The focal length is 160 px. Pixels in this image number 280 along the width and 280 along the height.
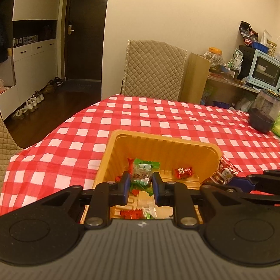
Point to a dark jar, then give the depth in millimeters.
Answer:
(263, 115), 478 millimeters

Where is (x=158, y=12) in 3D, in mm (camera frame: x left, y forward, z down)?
(-145, 968, -1008)

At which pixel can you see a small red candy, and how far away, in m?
(183, 172), 0.295 m

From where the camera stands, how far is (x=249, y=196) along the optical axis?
0.358 feet

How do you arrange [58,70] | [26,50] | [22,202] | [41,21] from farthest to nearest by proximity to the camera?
[58,70] → [41,21] → [26,50] → [22,202]

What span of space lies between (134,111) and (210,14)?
121.8cm

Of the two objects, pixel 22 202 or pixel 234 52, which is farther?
pixel 234 52

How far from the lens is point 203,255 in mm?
40

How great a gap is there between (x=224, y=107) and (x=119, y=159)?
4.285 ft

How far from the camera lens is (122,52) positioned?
3.861 feet

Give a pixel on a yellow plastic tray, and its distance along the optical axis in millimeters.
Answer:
(163, 142), 295 millimeters

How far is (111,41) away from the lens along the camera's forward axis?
1121mm

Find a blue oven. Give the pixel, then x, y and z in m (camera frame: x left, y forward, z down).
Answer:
[267,70], at (-1.083, 0.933, -0.580)

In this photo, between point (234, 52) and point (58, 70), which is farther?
point (58, 70)

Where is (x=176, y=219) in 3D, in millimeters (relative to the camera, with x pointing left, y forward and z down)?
(-16, 62, 35)

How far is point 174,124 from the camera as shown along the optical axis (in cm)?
46.1

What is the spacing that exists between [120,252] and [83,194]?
0.180 ft

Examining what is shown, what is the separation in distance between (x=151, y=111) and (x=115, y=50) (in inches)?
37.28

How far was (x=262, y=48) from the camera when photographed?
80.7 centimetres

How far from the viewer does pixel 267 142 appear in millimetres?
460

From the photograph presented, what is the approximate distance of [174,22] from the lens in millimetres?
1011
